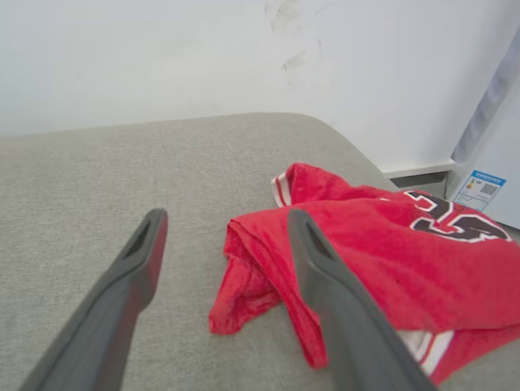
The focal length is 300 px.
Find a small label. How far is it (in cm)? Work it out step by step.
Pixel: (479, 188)
Edge pixels: (467, 180), (491, 199)
Size in pixels = √((491 − 467)² + (199 − 180)²) = 31 px
Real size ≈ 8.0 cm
Distance = focal length × real size ÷ size in pixels = 300 × 8.0 ÷ 31 = 77.4 cm
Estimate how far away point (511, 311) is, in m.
0.20
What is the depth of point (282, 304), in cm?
21.2
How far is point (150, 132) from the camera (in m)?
0.40
